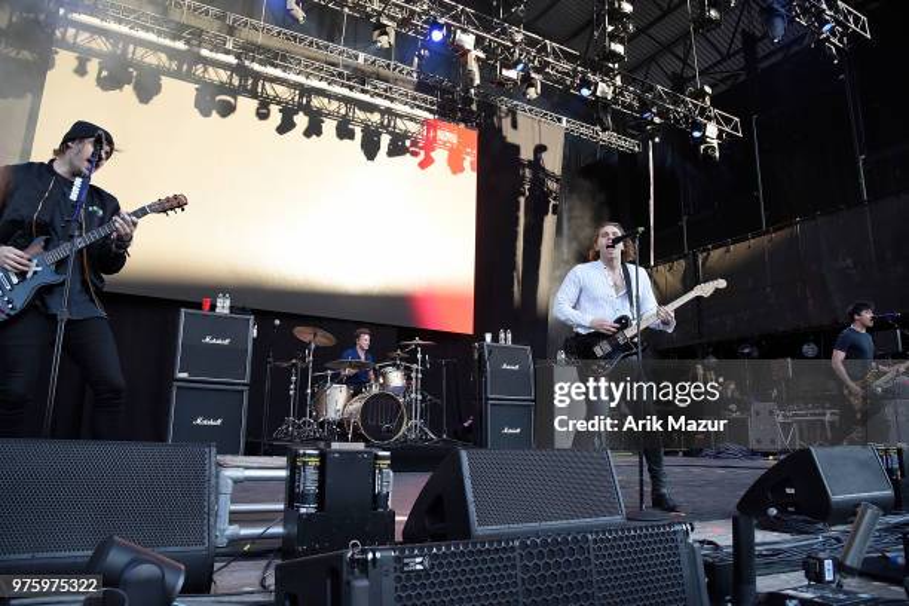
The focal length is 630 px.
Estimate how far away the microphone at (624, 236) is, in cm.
334.6
